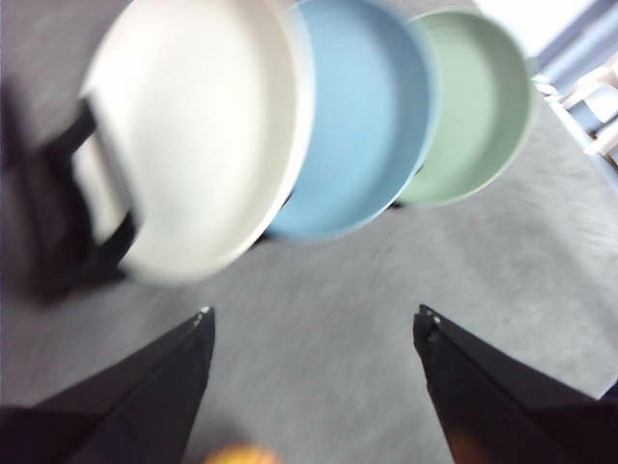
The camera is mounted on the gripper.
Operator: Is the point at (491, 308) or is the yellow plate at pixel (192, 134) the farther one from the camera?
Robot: the point at (491, 308)
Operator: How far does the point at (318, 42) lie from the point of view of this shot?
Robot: about 0.392 m
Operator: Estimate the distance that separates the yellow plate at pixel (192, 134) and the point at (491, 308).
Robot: about 0.384 m
